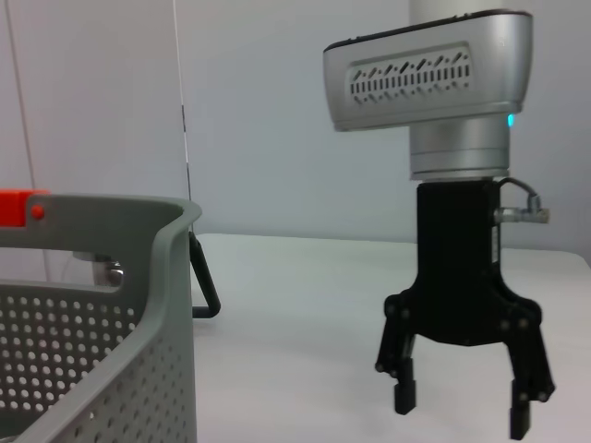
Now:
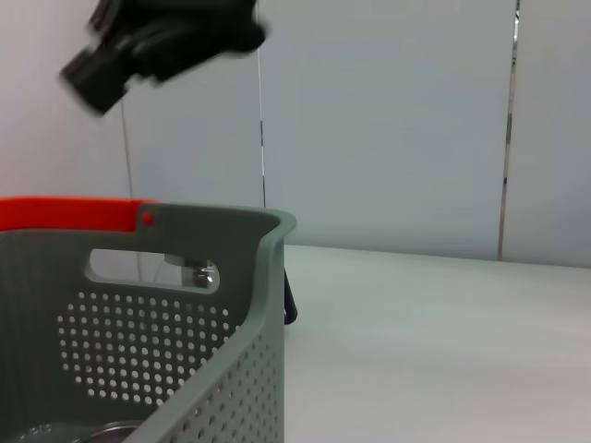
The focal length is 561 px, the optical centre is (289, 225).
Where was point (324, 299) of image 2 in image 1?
[249, 288]
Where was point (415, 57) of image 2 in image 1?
[335, 39]
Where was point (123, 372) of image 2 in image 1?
[22, 380]
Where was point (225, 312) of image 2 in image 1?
[131, 311]
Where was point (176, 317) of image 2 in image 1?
[77, 318]
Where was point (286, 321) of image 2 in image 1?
[206, 315]
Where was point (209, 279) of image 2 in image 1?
[122, 274]
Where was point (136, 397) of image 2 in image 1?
[38, 406]
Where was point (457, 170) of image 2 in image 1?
[380, 153]
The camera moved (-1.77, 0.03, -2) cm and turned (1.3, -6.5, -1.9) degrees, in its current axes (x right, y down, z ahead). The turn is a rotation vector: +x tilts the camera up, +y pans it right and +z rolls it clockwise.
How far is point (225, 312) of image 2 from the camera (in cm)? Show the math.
Same point in image 1: (131, 311)
Lens distortion: small
Without the rotation = (131, 311) rotated by (-1.3, 6.5, 1.9) degrees = (195, 318)
Shift in x = 195 - 225 = -30 px
Pixels from centre = 195 - 289 = -94 px
Depth = (focal length * move right - pixels from centre * move ahead) / shift = (561 * (-1.77) - (-94) * (-2)) / (-30) = (-992.97 - 188) / (-30) = -1180.97 / (-30) = 39.4 cm
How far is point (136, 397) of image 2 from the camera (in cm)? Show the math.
Same point in image 1: (38, 406)
Lens distortion: small
Without the rotation = (38, 406) rotated by (-1.3, 6.5, 1.9) degrees = (104, 405)
Shift in x = 104 - 136 = -32 px
Pixels from centre = 104 - 289 = -185 px
Depth = (focal length * move right - pixels from centre * move ahead) / shift = (561 * (-1.77) - (-185) * (-2)) / (-32) = (-992.97 - 370) / (-32) = -1362.97 / (-32) = 42.6 cm
